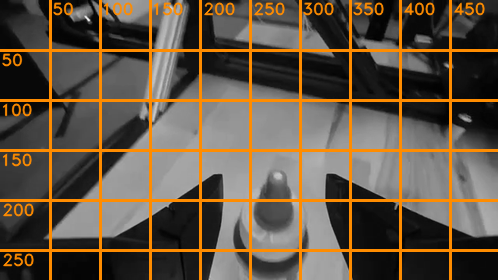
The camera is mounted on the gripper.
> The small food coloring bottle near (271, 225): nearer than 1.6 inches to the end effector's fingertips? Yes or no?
Yes.
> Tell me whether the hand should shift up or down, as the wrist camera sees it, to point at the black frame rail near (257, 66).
up
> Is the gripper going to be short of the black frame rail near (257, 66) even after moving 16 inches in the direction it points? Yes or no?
No.
